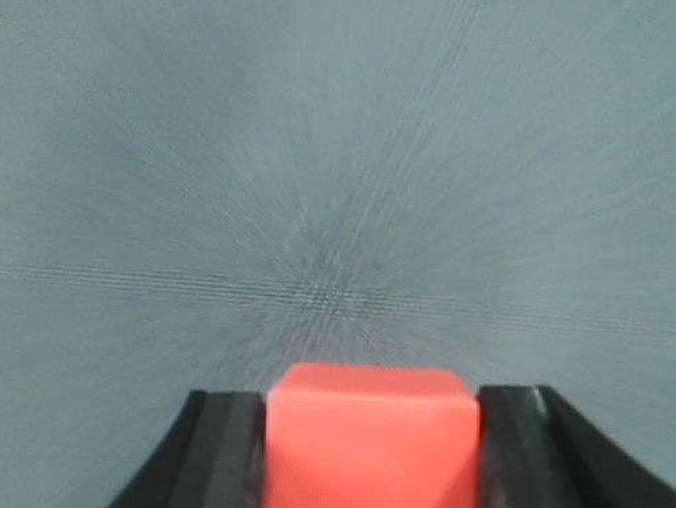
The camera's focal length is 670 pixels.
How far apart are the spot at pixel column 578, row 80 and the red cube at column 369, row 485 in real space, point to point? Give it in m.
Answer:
0.134
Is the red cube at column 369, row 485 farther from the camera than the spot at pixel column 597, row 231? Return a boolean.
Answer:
False
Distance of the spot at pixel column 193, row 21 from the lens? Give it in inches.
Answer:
7.5
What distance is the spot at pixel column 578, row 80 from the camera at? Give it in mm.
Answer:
187
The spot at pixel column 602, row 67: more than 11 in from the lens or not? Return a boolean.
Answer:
False
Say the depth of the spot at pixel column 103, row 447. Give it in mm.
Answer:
171
